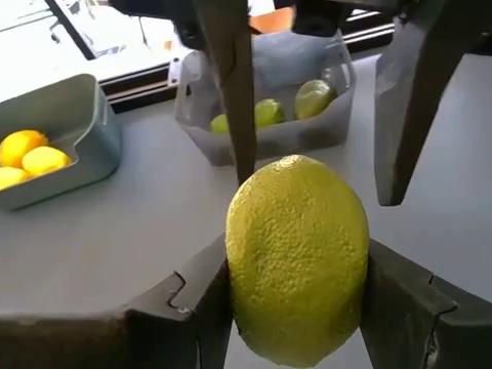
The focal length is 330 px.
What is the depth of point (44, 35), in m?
2.698
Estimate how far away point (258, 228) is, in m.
0.077
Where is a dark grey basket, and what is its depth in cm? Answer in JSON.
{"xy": [64, 109], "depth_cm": 45.9}
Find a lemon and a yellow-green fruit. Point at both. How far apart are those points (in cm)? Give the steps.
Lemon: pixel (21, 141), depth ≈ 44.1 cm
Yellow-green fruit: pixel (317, 92), depth ≈ 37.4 cm
Offset in the image plane ≈ 38.9 cm
Depth offset = 44.1 − 37.4 = 6.7 cm
Distance = √(offset in the image plane² + depth offset²) = √(38.9² + 6.7²) = 39.5 cm
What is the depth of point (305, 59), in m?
0.426
